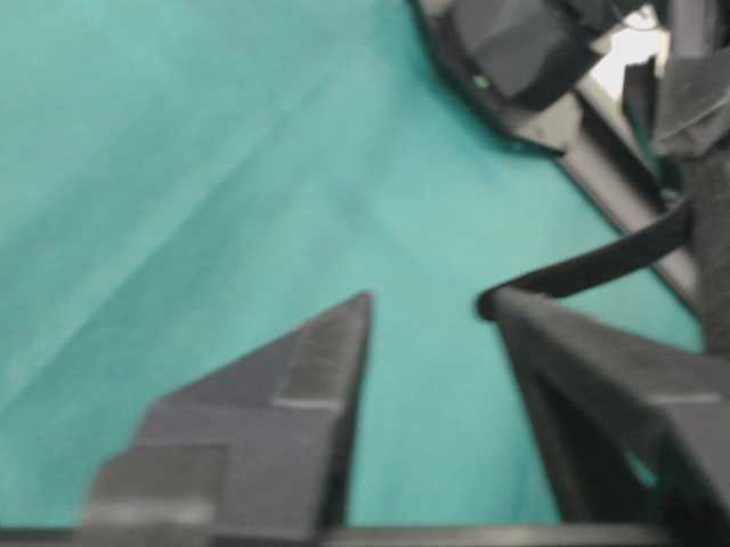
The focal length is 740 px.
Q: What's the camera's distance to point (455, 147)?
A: Approximately 551mm.
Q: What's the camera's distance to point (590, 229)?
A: Approximately 629mm.
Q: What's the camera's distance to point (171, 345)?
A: Approximately 318mm.
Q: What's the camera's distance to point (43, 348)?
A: Approximately 284mm.
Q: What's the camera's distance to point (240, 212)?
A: Approximately 380mm.
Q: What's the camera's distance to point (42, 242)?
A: Approximately 304mm.
